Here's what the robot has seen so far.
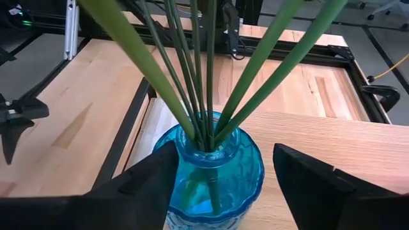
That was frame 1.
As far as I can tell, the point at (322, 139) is 9.0 inches from the camera.
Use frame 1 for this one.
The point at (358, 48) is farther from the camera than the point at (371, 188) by 83.5 inches.
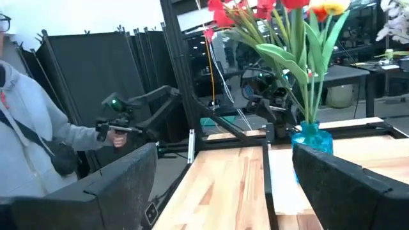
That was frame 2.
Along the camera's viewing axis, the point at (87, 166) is 106.3 inches out.
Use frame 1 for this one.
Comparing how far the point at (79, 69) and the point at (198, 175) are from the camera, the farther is the point at (79, 69).
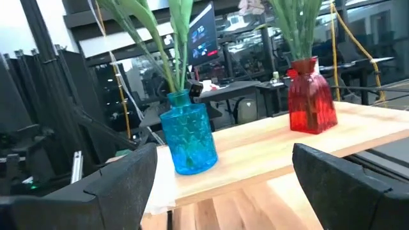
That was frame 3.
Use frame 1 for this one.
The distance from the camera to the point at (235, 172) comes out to 4.0 inches.
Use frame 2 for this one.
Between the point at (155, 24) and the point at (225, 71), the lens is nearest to the point at (155, 24).
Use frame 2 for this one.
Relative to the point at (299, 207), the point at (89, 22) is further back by 84.2 inches.
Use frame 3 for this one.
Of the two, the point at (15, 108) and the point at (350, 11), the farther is the point at (350, 11).
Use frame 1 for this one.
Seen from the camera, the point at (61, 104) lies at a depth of 15.9 inches.
